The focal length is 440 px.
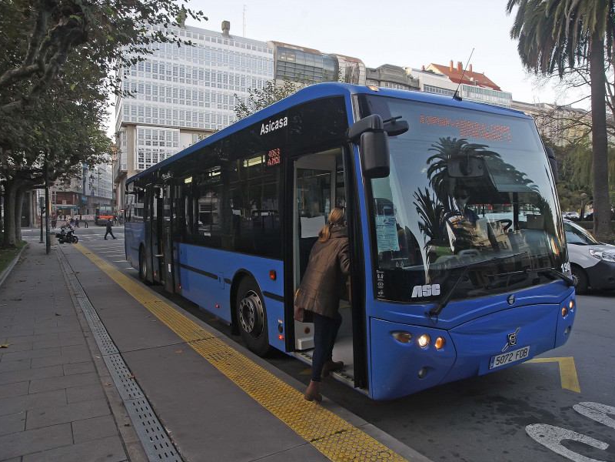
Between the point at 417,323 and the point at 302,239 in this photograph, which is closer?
the point at 417,323

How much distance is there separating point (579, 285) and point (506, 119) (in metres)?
6.88

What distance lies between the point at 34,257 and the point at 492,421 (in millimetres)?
21389

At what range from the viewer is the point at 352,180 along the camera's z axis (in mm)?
3691

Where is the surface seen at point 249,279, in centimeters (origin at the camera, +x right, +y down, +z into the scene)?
(-74, 63, 566)

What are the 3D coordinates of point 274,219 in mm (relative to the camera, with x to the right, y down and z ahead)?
(-377, -135, 4975)

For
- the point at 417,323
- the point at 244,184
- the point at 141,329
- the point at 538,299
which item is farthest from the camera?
the point at 141,329

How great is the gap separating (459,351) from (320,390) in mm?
1777

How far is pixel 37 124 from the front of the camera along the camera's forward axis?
13053mm

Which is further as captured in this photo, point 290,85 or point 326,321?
point 290,85

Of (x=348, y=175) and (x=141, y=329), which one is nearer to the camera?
(x=348, y=175)

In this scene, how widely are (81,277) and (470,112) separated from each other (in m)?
12.8

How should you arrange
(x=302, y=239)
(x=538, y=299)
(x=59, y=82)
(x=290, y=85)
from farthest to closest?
(x=290, y=85), (x=59, y=82), (x=302, y=239), (x=538, y=299)

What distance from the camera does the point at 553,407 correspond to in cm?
401

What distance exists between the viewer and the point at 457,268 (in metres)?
3.49

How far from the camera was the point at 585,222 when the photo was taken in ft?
119

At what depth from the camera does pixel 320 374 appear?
4.07m

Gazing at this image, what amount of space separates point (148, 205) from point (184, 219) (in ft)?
10.2

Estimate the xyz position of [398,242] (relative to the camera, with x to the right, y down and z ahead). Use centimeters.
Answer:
(71, 9, 342)

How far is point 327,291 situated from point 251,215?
78.1 inches

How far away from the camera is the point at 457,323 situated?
343cm

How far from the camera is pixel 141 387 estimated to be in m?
4.59

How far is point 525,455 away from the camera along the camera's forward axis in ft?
10.5
